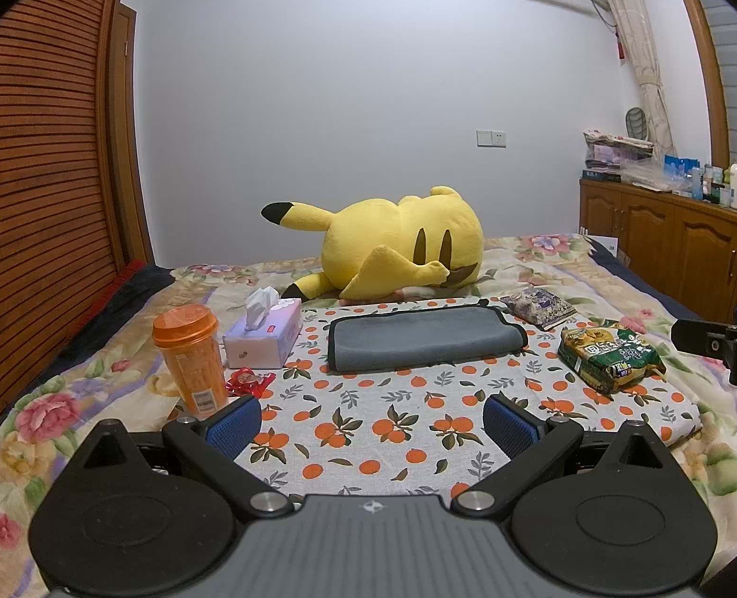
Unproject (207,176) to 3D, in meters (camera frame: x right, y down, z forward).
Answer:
(-0.891, -0.687, 1.717)

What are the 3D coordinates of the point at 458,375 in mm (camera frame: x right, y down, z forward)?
(124, 105, 465)

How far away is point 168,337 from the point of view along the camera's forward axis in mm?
342

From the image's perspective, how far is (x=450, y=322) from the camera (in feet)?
1.981

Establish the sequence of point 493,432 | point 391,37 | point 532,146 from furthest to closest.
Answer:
point 532,146 → point 391,37 → point 493,432

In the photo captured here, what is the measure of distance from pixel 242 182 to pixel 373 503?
194.0 cm

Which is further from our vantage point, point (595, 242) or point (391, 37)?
point (391, 37)

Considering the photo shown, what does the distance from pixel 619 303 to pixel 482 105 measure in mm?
1437

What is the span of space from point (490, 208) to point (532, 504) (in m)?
1.994

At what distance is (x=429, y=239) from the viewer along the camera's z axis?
788 millimetres

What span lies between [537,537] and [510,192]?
2.044 m

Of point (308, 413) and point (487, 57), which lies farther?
point (487, 57)

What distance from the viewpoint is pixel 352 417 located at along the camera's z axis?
401 mm

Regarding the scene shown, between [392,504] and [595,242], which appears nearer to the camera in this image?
[392,504]

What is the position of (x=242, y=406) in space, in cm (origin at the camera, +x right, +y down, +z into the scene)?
(-4.7, 3.9, 11.9)

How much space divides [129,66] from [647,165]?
2932 millimetres

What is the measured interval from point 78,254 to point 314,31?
1616mm

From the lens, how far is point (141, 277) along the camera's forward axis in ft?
2.750

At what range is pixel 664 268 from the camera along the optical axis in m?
1.170

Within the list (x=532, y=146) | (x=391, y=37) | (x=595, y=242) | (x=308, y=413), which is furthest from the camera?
(x=532, y=146)

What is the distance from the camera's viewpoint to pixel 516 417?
0.108 metres

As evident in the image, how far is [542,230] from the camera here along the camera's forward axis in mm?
1900

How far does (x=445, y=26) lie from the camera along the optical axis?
147.6 centimetres
